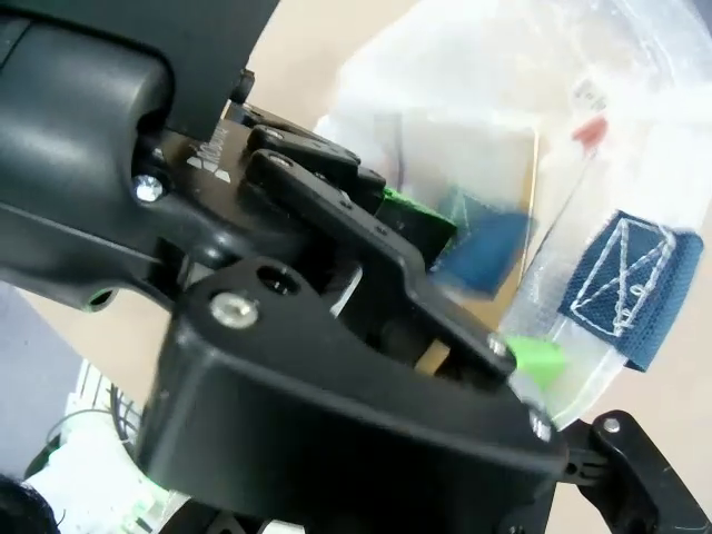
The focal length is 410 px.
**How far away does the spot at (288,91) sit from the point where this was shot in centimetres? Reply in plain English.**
The distance between the camera and the spot at (288,91) comes out to 37.1 cm.

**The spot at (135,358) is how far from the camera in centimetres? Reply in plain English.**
The scene depth at the spot at (135,358) is 37.1 cm.

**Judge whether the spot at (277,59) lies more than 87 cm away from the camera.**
no

